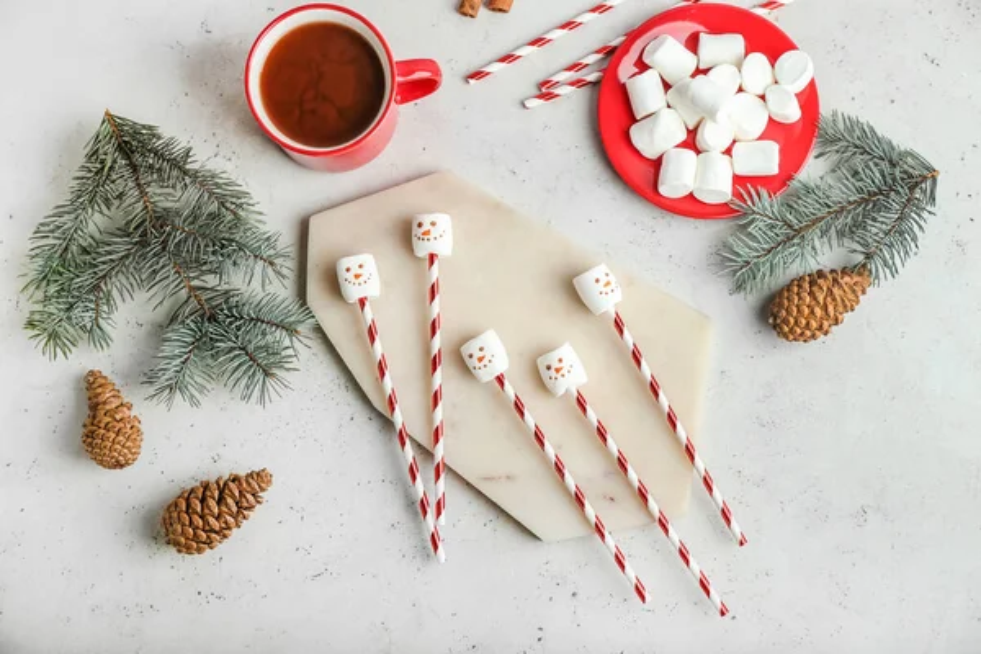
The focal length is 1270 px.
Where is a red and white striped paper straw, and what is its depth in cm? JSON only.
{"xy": [437, 386], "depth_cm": 80.4}
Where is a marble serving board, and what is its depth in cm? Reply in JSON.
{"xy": [530, 324], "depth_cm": 81.2}
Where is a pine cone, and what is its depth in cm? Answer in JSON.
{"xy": [213, 510], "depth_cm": 78.8}
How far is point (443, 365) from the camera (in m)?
0.812
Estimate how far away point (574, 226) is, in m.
0.823
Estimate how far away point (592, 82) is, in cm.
82.1
